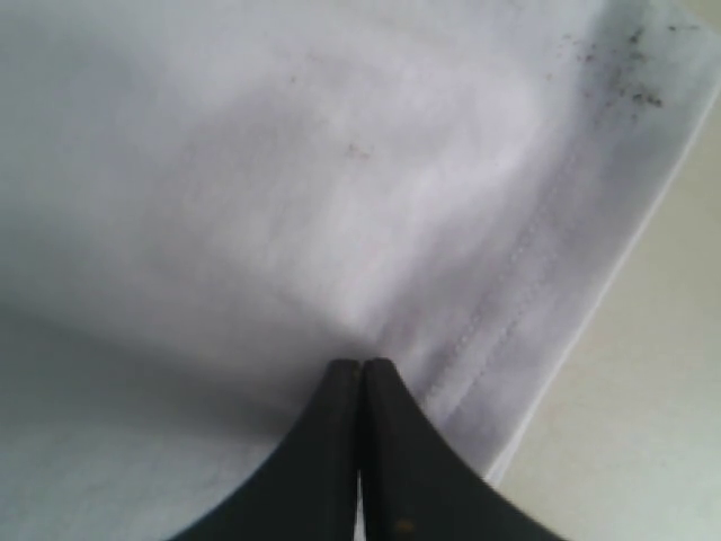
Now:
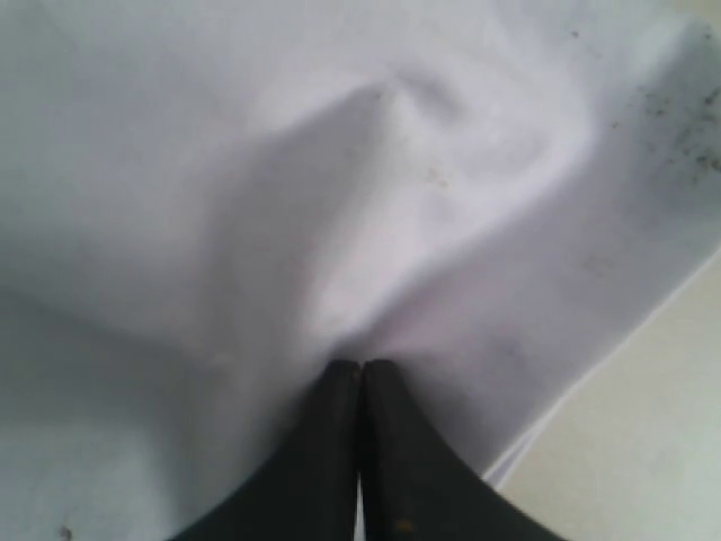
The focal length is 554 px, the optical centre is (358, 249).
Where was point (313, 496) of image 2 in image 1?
on the gripper
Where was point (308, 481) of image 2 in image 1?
on the gripper
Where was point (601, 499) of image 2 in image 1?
out of view
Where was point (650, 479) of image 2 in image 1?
out of view
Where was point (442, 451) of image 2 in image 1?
on the gripper
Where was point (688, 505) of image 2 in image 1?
out of view
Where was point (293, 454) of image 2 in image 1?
on the gripper
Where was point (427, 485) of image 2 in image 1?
on the gripper
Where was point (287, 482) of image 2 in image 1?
on the gripper
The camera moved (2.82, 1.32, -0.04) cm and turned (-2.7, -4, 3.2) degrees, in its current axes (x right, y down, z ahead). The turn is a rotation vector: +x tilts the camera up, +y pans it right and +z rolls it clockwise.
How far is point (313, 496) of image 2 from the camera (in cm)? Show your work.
Match in image 1: it moves with the camera, so can't triangulate
Estimated depth ≈ 6.9 cm
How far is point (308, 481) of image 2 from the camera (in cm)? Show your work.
Match in image 1: it moves with the camera, so can't triangulate
Estimated depth ≈ 7.3 cm
